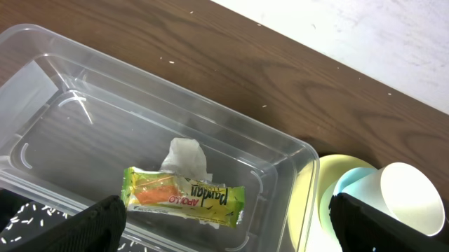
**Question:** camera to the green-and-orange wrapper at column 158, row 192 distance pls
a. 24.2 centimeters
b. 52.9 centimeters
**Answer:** a

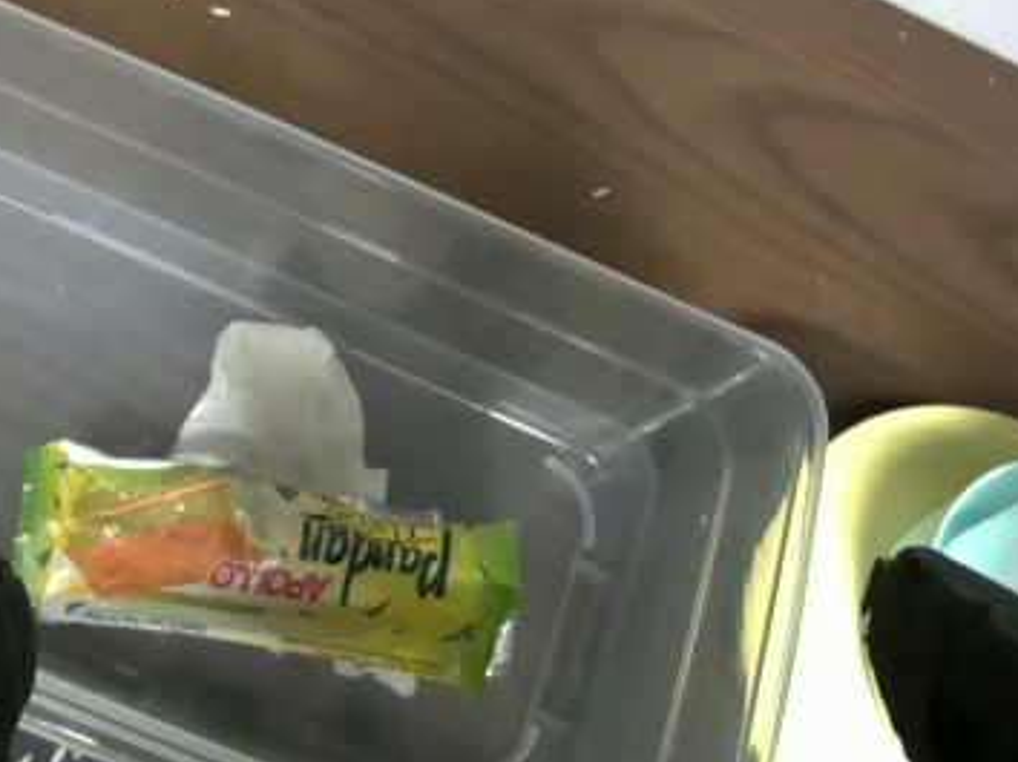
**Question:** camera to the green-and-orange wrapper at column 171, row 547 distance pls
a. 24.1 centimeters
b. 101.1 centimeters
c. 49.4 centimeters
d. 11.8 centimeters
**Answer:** a

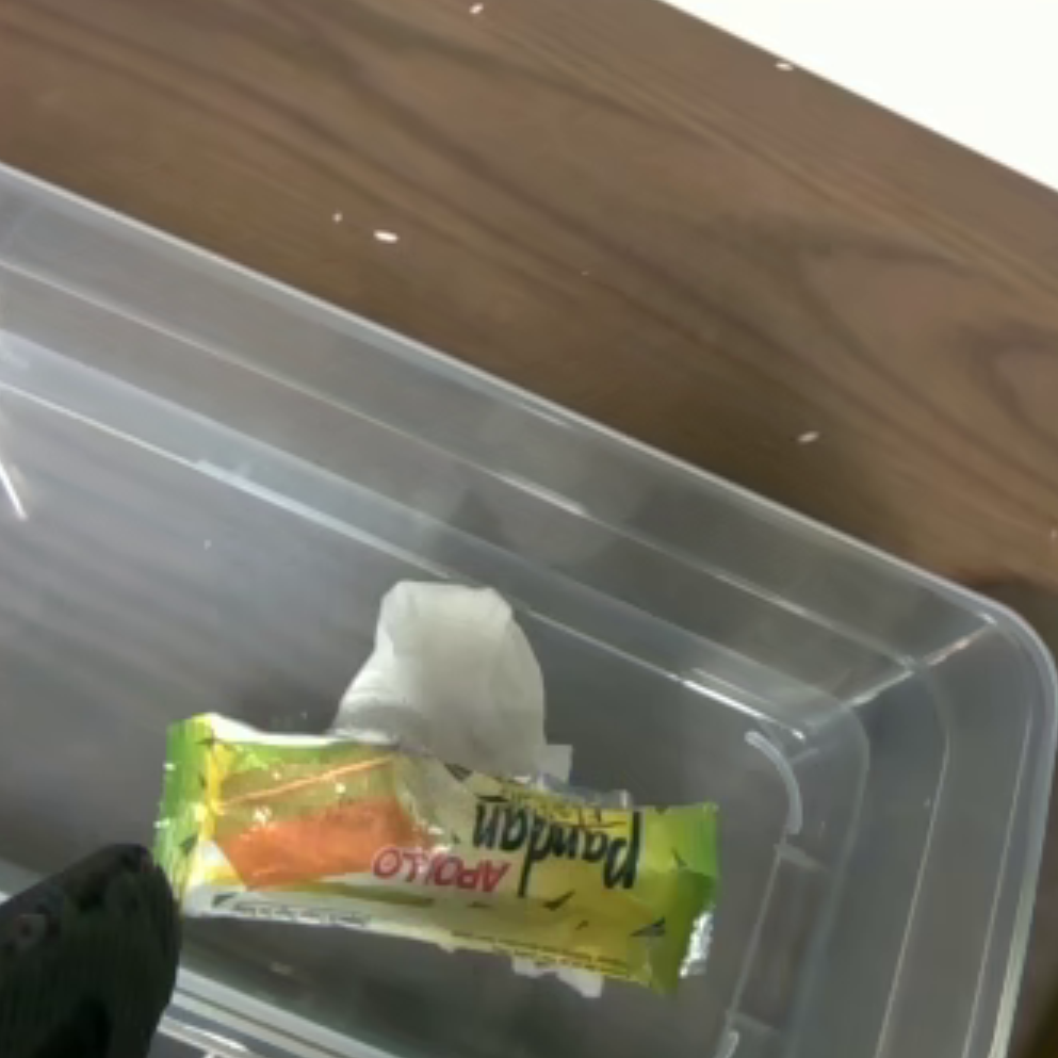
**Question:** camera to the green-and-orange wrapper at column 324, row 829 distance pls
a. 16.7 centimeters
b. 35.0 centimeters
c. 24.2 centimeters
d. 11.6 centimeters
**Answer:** c

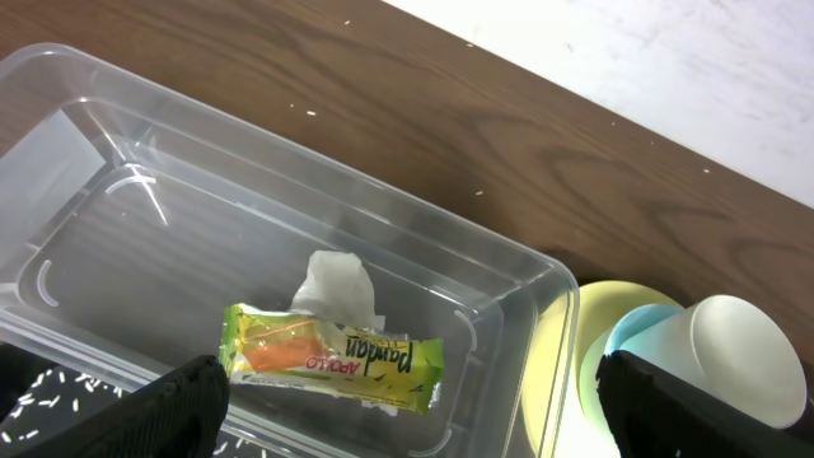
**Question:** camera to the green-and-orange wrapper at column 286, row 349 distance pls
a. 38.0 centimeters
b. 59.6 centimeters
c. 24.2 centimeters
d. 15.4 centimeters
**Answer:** c

